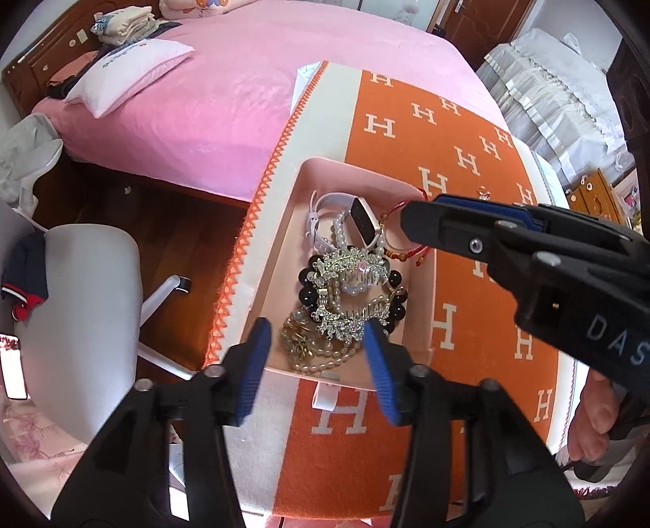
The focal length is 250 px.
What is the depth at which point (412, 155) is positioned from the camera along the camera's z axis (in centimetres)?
30.6

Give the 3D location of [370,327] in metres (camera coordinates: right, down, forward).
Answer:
(0.024, 0.034, 0.113)

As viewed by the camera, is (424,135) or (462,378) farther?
(424,135)

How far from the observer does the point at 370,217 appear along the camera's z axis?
0.21 m

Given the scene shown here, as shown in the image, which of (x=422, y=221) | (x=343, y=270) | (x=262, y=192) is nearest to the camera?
(x=422, y=221)

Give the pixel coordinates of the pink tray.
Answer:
[284,228]

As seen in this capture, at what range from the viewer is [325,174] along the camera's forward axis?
0.23m

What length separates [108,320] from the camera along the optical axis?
0.33 m

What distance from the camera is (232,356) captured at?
88 mm

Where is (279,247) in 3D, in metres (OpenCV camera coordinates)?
(-0.035, -0.006, 0.215)

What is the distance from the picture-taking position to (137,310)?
37.3 centimetres

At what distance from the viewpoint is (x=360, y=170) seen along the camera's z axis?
0.22 m

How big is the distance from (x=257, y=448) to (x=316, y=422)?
2.19 inches

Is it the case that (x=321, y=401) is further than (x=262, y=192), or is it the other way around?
(x=262, y=192)

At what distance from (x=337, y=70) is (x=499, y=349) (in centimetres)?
51.9

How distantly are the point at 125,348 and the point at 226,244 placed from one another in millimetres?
638

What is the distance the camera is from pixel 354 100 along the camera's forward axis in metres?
0.34

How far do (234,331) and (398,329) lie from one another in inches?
5.56
